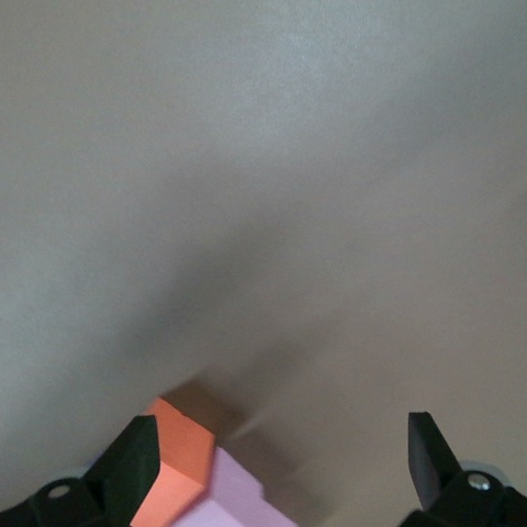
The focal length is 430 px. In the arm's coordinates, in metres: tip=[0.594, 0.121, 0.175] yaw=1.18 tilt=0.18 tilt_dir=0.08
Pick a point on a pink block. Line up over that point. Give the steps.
Pink block: pixel (234, 504)
Spot straight below the gripper: (277, 279)
Offset right in the picture ≈ -0.041 m
Offset up in the picture ≈ -0.171 m
Picture right, in the arm's axes = (cos(yaw), sin(yaw)) = (cos(1.18), sin(1.18)) = (0.381, 0.925)
Picture up, in the arm's axes = (-sin(yaw), cos(yaw)) = (-0.925, 0.381)
Move = offset right × picture right + offset up × picture up = -0.041 × (0.381, 0.925) + (-0.171) × (-0.925, 0.381) = (0.143, -0.103) m
Target = tip + move = (0.594, 0.121) + (0.143, -0.103) = (0.737, 0.018) m
Distance to move = √(0.143² + (-0.103)²) = 0.176 m
Lined up before moving (within 0.02 m)? 0.176 ≥ 0.02, so no
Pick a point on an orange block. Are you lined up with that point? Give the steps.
Orange block: pixel (187, 441)
Spot straight below the gripper: (277, 279)
Offset right in the picture ≈ -0.077 m
Offset up in the picture ≈ -0.125 m
Picture right, in the arm's axes = (cos(yaw), sin(yaw)) = (cos(1.18), sin(1.18)) = (0.381, 0.925)
Picture up, in the arm's axes = (-sin(yaw), cos(yaw)) = (-0.925, 0.381)
Move = offset right × picture right + offset up × picture up = -0.077 × (0.381, 0.925) + (-0.125) × (-0.925, 0.381) = (0.086, -0.119) m
Target = tip + move = (0.594, 0.121) + (0.086, -0.119) = (0.680, 0.002) m
Distance to move = √(0.086² + (-0.119)²) = 0.147 m
Lined up (within 0.02 m)? 0.147 ≥ 0.02, so no
